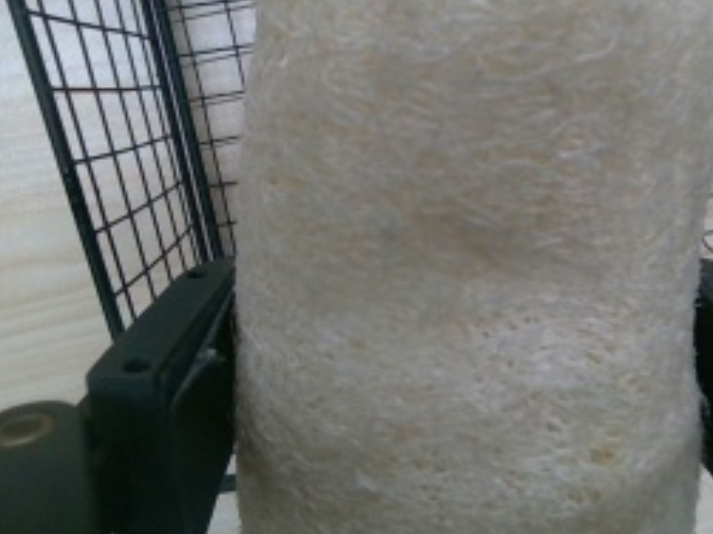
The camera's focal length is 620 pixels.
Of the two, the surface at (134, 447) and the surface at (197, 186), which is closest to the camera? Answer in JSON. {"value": "surface at (134, 447)"}
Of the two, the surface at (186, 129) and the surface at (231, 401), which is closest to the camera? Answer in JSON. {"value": "surface at (231, 401)"}
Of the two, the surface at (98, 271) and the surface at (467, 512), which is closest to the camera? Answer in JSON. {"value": "surface at (467, 512)"}
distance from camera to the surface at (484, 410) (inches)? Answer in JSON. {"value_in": 2.5}
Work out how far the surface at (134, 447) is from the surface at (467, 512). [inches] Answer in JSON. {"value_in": 1.4}
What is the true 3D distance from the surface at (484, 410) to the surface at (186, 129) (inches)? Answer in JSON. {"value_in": 5.9}
